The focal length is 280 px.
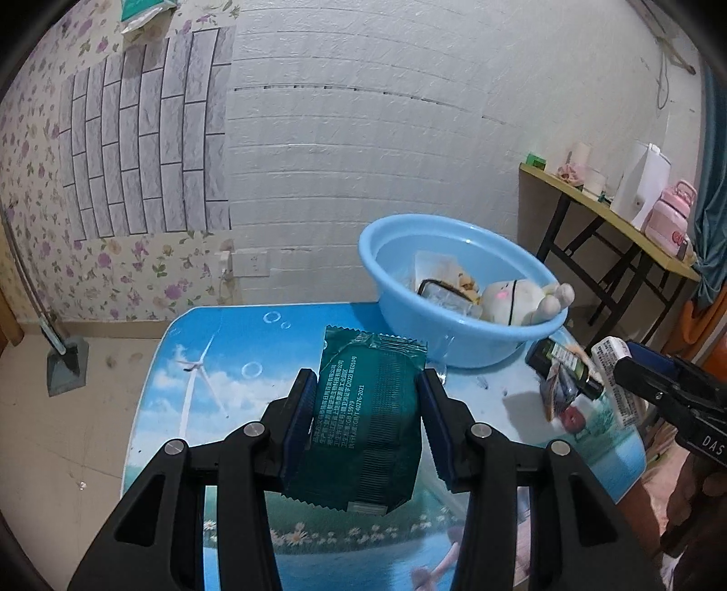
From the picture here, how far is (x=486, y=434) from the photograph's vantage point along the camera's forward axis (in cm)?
7.1

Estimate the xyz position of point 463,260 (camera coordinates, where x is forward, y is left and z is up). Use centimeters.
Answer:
(39.9, -14.8, 6.6)

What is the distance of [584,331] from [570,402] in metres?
1.502

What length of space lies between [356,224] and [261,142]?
360 millimetres

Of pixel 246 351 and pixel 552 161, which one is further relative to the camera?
pixel 552 161

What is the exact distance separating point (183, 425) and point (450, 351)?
0.855 feet

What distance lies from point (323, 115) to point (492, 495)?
74.6 centimetres

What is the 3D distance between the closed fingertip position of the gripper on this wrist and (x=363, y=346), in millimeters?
15

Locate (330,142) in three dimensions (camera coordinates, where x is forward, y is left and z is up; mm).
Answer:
(625, 90, 413)

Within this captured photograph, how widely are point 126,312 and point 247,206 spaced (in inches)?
26.87

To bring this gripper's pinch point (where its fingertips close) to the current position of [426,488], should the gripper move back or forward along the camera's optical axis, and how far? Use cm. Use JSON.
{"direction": "forward", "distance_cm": 5.3}

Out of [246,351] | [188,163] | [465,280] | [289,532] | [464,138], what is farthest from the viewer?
[464,138]

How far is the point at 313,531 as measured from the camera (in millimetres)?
148

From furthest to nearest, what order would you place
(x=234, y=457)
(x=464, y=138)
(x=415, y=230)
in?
(x=464, y=138), (x=415, y=230), (x=234, y=457)

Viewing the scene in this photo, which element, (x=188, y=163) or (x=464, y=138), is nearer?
(x=188, y=163)

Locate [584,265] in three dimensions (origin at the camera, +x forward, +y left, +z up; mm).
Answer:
(1080, -1107, 193)

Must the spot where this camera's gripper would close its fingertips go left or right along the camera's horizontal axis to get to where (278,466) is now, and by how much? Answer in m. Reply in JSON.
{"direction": "left", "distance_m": 0.024}

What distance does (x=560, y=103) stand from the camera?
0.584 metres

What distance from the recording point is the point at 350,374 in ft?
0.386

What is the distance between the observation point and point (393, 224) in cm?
35.9

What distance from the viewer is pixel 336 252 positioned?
0.845 metres

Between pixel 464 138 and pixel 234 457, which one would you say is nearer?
pixel 234 457

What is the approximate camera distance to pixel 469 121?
63.1cm

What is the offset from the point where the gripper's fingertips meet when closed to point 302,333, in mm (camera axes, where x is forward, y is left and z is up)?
(179, 70, 2)

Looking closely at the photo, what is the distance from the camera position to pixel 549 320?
0.737ft

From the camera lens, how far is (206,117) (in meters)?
0.497

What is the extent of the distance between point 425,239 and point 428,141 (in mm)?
457
